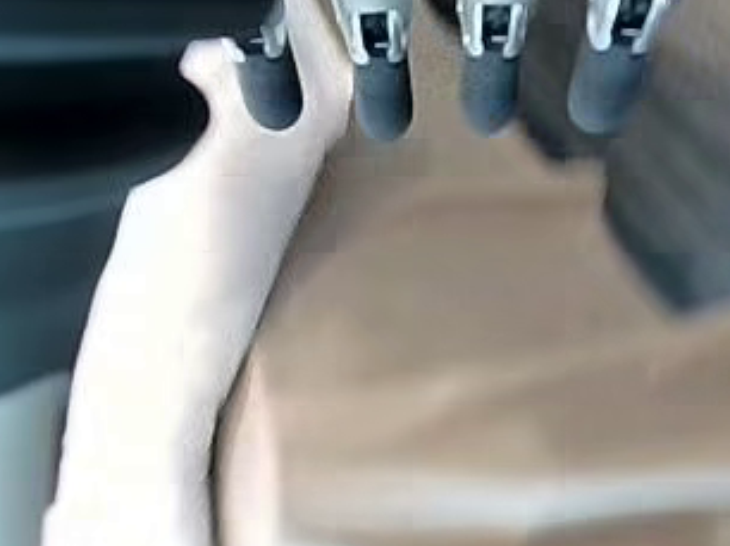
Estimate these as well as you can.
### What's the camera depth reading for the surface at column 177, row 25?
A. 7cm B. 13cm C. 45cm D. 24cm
A.

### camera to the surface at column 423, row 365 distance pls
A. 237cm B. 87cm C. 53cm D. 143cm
C.

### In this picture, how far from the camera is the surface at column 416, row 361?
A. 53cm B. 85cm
A.

